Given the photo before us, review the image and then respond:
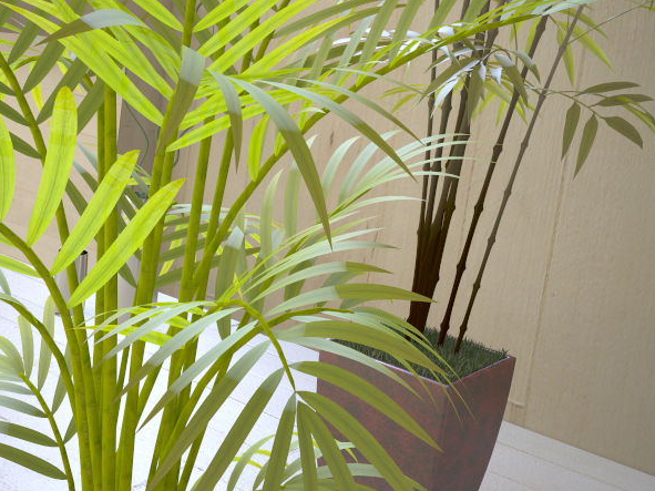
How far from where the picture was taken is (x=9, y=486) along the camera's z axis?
4.56 feet

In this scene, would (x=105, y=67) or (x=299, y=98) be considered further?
(x=299, y=98)

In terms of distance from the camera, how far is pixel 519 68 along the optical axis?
1.84m

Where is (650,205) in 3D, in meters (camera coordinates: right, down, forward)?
(0.55, -0.07, 1.74)

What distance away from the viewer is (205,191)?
90.7 inches

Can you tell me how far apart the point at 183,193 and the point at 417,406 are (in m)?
1.20

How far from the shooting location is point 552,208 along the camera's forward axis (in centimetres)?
183

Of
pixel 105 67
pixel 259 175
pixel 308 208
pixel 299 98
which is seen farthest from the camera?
pixel 308 208

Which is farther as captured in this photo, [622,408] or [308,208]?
[308,208]

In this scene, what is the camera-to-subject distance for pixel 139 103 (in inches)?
24.1

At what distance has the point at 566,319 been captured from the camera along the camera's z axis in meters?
1.84

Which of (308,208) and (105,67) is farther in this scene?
(308,208)

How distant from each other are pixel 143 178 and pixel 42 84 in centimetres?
149

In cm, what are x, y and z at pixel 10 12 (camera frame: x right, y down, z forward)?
(-26, -19, 77)

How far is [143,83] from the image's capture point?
90.1 inches

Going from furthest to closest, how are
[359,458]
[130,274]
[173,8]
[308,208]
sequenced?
[173,8]
[308,208]
[359,458]
[130,274]

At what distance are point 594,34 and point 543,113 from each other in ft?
0.55

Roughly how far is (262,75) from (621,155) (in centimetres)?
133

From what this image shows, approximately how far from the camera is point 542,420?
1.89 meters

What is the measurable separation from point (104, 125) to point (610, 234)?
1253 millimetres

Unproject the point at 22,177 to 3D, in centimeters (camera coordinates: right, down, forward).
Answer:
(-78, -17, 247)

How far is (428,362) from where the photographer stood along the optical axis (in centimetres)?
62

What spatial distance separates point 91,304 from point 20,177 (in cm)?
46
